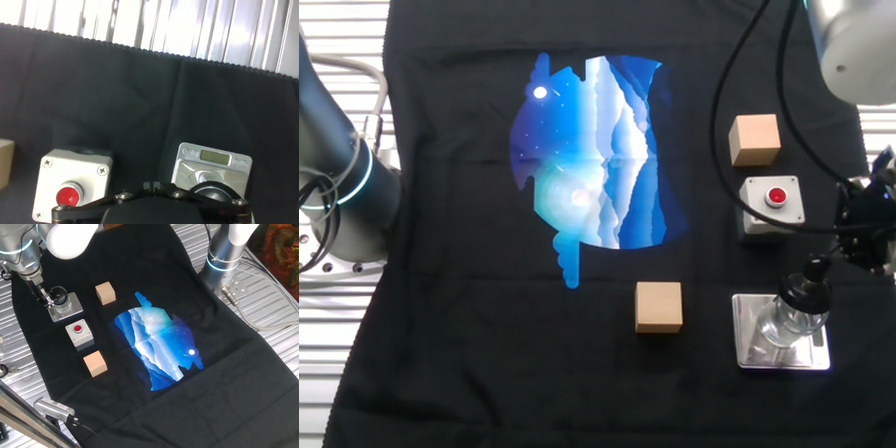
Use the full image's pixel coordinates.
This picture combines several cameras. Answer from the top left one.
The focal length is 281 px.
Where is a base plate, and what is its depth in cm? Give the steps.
Pixel: (211, 163)
Edges: (175, 163), (248, 179)
Size in pixels = sqrt((248 - 175)**2 + (179 - 163)**2) = 75 px
Physical size ~ 10.5 cm
Depth = focal length * physical size / size in pixels = 281 * 10.5 / 75 = 39.3 cm
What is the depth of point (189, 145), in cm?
38.8
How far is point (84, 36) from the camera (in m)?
0.386
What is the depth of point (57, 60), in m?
0.383
